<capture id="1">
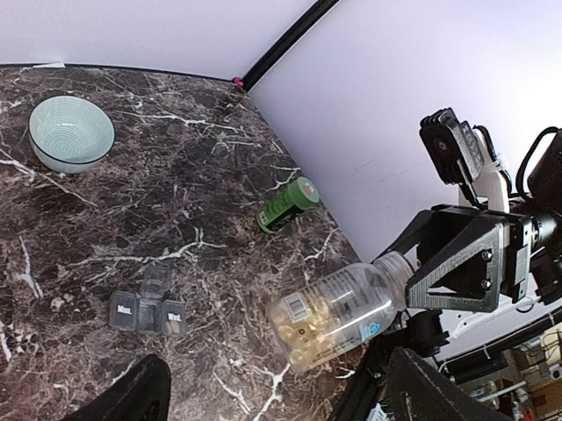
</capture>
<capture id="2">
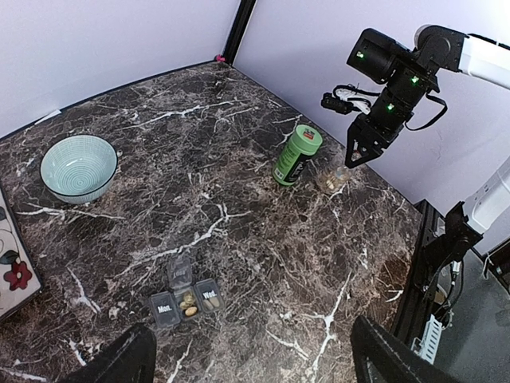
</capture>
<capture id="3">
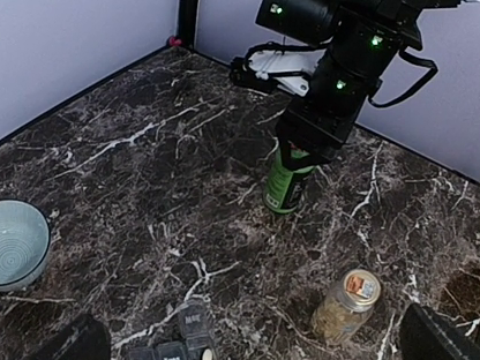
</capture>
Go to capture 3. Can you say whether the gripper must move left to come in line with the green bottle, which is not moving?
No

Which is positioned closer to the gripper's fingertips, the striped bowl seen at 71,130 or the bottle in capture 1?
bottle

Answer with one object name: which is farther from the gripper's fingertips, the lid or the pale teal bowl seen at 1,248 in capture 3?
pale teal bowl

